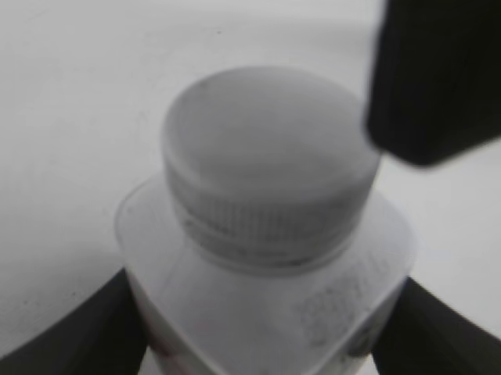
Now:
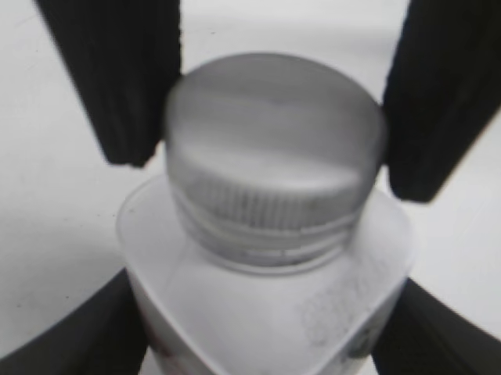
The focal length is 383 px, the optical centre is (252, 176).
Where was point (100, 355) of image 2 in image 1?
on the gripper
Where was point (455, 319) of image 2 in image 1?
on the gripper
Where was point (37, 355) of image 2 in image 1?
on the gripper
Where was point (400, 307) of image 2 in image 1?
on the gripper
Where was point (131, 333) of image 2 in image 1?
on the gripper
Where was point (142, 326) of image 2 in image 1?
on the gripper
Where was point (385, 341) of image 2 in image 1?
on the gripper
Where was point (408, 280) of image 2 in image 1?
on the gripper
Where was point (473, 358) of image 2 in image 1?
on the gripper
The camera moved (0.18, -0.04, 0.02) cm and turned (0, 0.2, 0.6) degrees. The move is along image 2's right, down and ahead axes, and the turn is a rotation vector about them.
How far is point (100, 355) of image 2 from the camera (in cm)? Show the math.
Same point in image 1: it moves with the camera, so can't triangulate
Depth by eye ≈ 8.2 cm
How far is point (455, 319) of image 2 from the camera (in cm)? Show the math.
Same point in image 1: it moves with the camera, so can't triangulate
Depth by eye ≈ 8.4 cm
